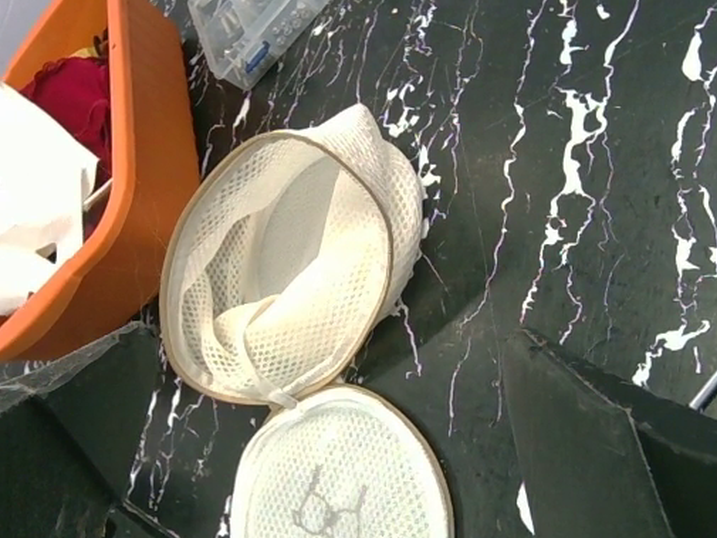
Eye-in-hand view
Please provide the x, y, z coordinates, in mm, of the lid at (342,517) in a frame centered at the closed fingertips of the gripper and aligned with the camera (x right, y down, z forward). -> (-1, 128, 205)
